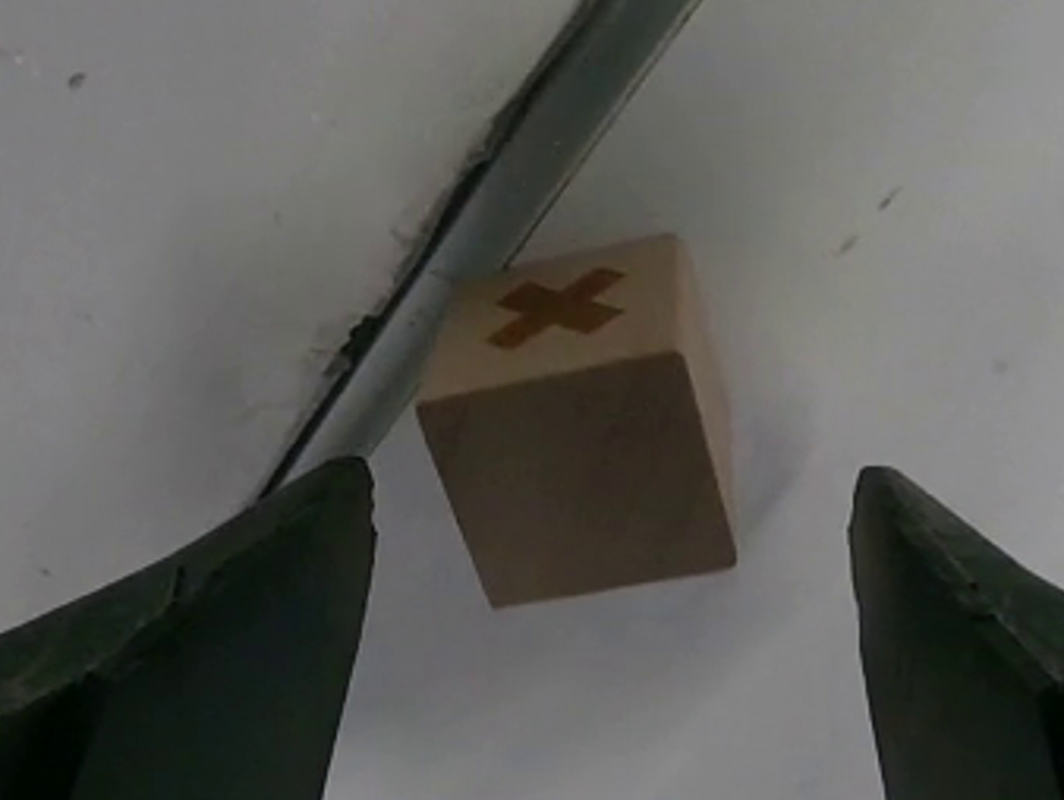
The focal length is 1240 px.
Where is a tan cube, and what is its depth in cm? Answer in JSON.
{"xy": [574, 420], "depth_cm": 13.4}
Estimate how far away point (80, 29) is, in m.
0.139
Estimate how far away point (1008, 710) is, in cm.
8.5
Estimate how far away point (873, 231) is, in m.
0.154
